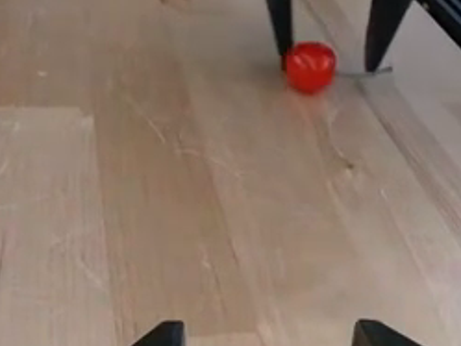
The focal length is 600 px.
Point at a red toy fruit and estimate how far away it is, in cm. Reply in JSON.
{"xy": [311, 61], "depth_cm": 30.2}
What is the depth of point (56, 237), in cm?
21.4
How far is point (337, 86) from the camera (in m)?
0.32
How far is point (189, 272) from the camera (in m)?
0.21
